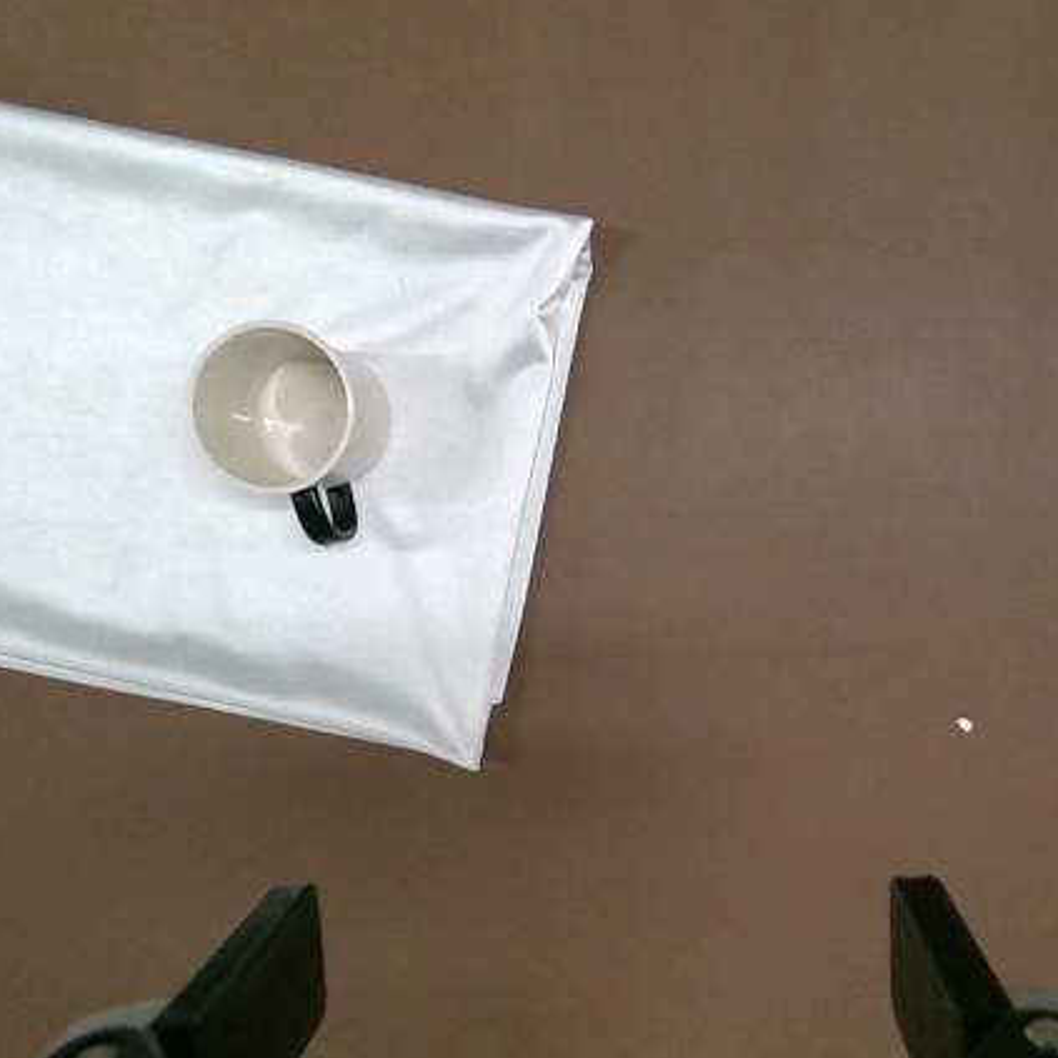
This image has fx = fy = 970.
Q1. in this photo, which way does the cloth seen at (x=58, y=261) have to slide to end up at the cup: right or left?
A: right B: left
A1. A: right

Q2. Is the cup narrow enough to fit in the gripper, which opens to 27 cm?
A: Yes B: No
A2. A: Yes

